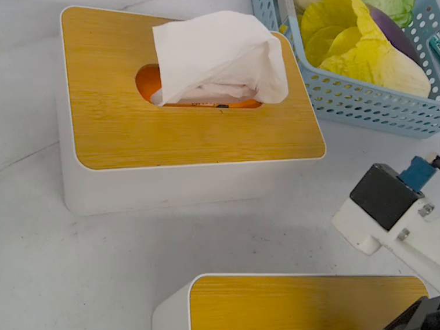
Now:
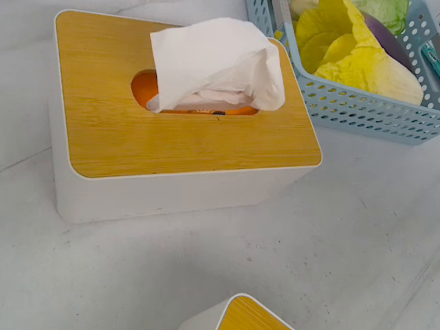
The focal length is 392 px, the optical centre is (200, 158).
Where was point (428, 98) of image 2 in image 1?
[435, 91]
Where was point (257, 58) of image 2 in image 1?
[259, 51]
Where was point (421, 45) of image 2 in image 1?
[428, 38]
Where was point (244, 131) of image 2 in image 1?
[248, 123]
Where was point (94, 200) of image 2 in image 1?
[100, 193]
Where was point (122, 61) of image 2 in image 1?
[127, 55]
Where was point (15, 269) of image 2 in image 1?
[24, 260]
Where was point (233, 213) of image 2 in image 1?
[238, 206]
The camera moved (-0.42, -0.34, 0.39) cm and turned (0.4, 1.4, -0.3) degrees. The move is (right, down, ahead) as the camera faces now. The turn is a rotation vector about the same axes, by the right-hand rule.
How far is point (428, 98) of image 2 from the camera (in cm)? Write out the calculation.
Match in image 1: (435, 91)
Lens distortion: small
With the camera's turn undone = (435, 91) rotated by (-0.4, -1.4, 0.3) degrees = (422, 96)
Parallax in x = 422 − 428 = -6 px, too small to triangulate
Estimated depth ≈ 56.3 cm
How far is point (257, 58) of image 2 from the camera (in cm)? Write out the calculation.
Match in image 1: (259, 51)
Lens distortion: small, but non-square pixels can throw off triangulation
Estimated depth ≈ 27.7 cm
